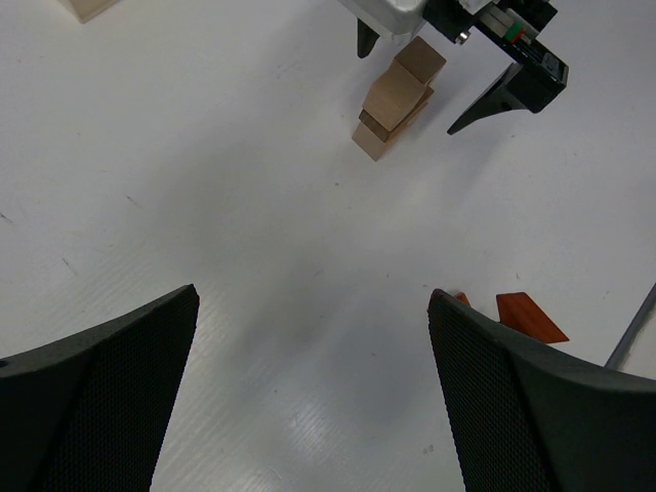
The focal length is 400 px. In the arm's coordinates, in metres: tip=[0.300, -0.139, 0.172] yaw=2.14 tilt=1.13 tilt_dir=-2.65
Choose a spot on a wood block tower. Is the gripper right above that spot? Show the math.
Wood block tower: pixel (394, 103)
Where the gripper would land: (285, 322)
Error right in the picture ≈ 0.065 m
Error up in the picture ≈ 0.148 m
Picture right, in the arm's axes = (cos(yaw), sin(yaw)) = (cos(2.14), sin(2.14)) = (-0.539, 0.842)
Picture up, in the arm's axes = (-sin(yaw), cos(yaw)) = (-0.842, -0.539)
Move = error right × picture right + error up × picture up = 0.065 × (-0.539, 0.842) + 0.148 × (-0.842, -0.539) = (-0.160, -0.025) m
Goal = tip + move = (0.300, -0.139) + (-0.160, -0.025) = (0.140, -0.164) m
Distance to move = √((-0.160)² + (-0.025)²) = 0.162 m
Lined up (within 0.02 m)? 0.162 ≥ 0.02, so no
